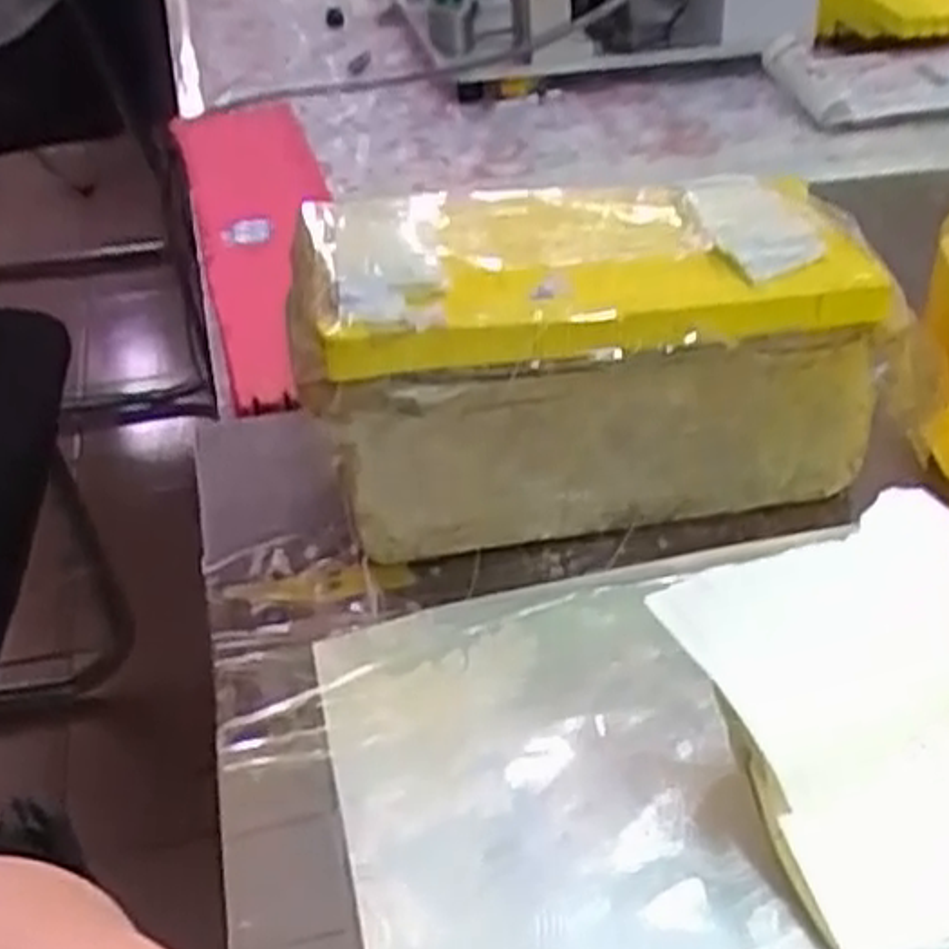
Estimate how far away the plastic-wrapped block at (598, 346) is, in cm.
37.4
